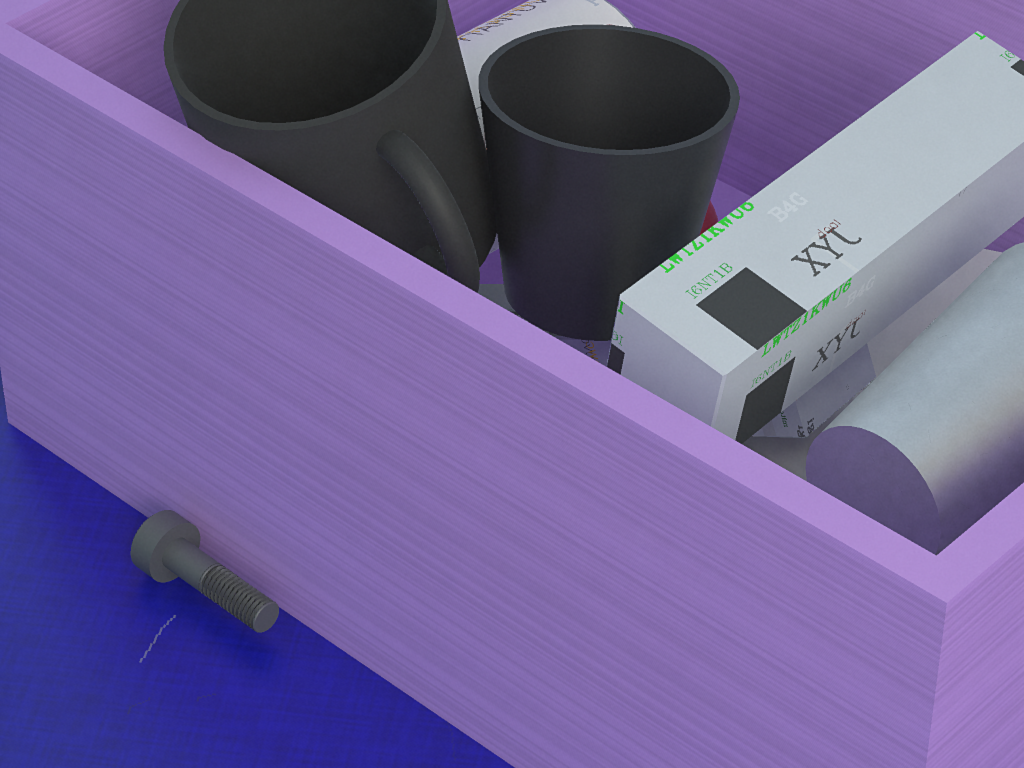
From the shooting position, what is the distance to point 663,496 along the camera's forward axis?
2.664 feet

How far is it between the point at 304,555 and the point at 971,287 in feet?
0.791

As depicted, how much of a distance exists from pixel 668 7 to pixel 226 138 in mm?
301

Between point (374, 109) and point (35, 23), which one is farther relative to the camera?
point (35, 23)

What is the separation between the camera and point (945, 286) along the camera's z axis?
1.020 m

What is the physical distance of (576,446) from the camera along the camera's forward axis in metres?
0.829

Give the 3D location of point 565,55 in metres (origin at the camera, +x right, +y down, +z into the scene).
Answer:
(0.017, -0.107, 0.959)

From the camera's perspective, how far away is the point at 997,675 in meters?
0.798

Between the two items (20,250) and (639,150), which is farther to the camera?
(20,250)

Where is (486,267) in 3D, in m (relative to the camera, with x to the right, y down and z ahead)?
(-0.010, -0.045, 1.134)

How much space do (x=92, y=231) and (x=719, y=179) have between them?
311mm

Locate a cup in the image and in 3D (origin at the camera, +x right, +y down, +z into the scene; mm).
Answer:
[596,197], at (26, -57, 905)

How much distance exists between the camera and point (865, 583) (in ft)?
2.522

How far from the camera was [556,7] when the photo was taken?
42.03 inches

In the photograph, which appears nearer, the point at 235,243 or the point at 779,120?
the point at 235,243

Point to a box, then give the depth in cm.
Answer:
(832, 247), 88.0 cm

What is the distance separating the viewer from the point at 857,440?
2.682 feet

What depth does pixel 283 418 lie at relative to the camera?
933mm

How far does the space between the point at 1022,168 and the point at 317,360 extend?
232 mm
